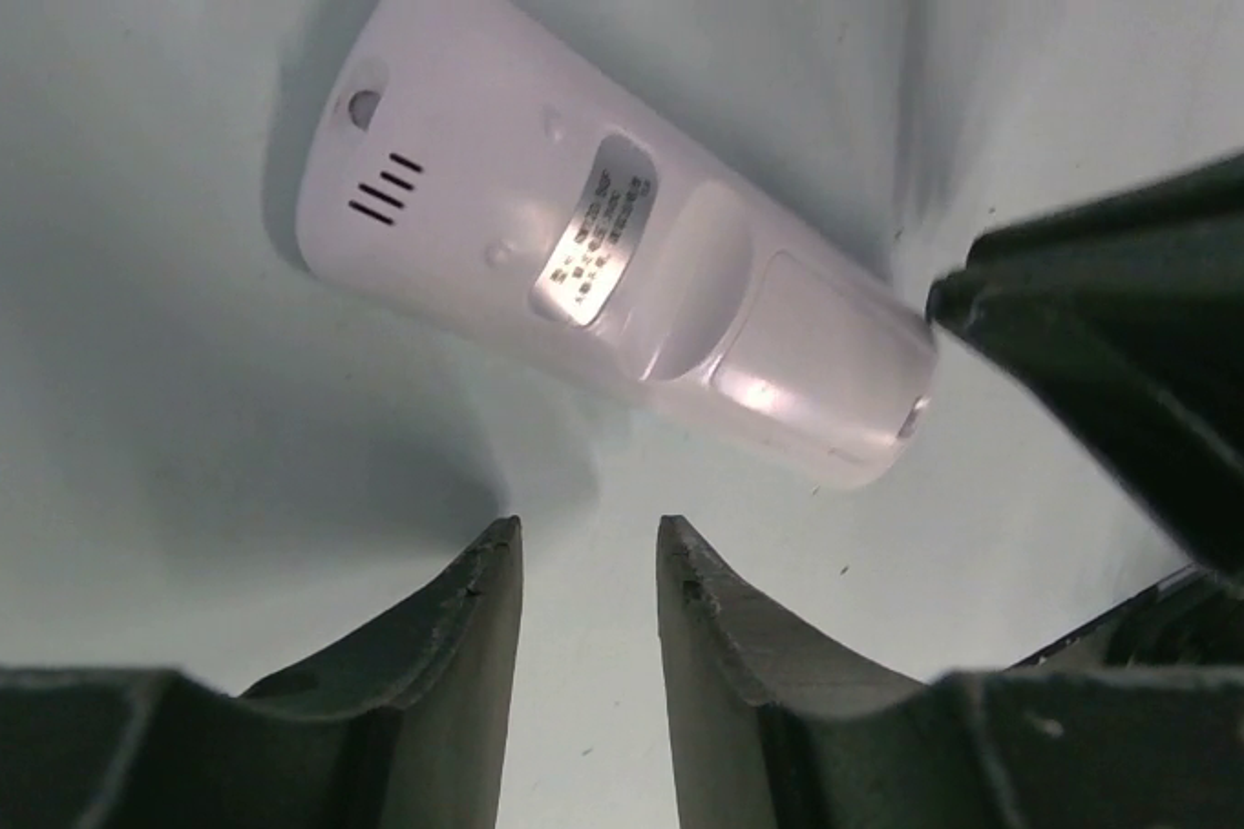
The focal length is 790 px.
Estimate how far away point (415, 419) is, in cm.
13.3
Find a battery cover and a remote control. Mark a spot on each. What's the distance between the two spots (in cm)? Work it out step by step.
Battery cover: pixel (819, 356), depth ≈ 14.7 cm
Remote control: pixel (614, 258), depth ≈ 11.7 cm
Offset across the image ≈ 4.1 cm
Depth offset = 14.7 − 11.7 = 3.0 cm
Distance = √(offset across the image² + depth offset²) = √(4.1² + 3.0²) = 5.1 cm
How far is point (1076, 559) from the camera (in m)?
0.31
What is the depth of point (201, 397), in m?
0.11
